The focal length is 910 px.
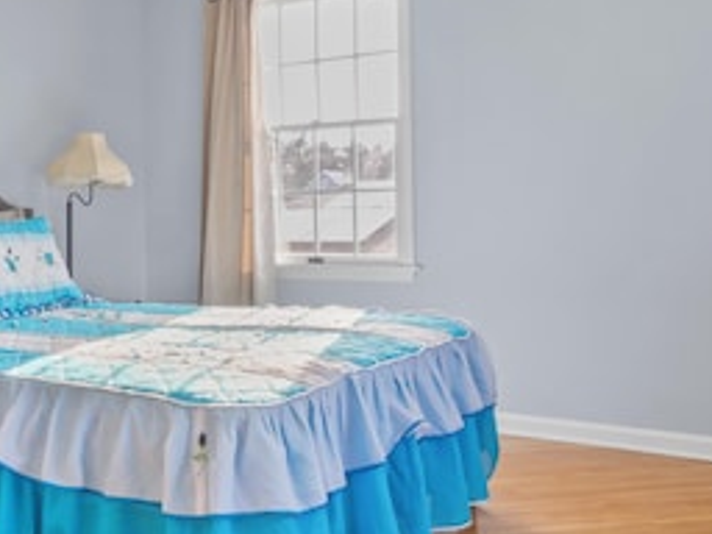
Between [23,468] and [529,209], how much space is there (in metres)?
2.79

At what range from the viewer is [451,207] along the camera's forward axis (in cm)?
440

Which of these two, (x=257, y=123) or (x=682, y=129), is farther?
(x=257, y=123)

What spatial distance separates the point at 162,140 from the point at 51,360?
9.60 ft

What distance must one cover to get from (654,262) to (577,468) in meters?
0.92

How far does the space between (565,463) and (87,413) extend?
240 cm

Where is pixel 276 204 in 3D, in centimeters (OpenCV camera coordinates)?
(-43, -34, 483)

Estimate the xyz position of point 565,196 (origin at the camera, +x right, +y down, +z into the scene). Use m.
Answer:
(0.88, -0.32, 4.19)

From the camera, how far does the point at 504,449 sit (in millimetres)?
4088

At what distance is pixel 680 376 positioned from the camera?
4036 mm

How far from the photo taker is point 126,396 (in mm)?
1975

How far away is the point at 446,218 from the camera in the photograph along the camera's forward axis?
442 centimetres

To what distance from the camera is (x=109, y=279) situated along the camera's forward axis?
4.89 meters

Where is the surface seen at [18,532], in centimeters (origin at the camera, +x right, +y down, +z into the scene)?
(-79, 63, 206)

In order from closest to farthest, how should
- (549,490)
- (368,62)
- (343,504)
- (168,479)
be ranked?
(168,479), (343,504), (549,490), (368,62)

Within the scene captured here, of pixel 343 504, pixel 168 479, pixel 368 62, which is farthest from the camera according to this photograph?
pixel 368 62

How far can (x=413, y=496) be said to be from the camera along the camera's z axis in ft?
8.13

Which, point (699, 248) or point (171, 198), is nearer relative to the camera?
point (699, 248)

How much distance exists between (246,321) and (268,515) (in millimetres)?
1243

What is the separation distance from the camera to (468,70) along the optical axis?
170 inches

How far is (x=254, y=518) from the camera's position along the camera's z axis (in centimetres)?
186

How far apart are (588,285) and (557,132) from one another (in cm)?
67
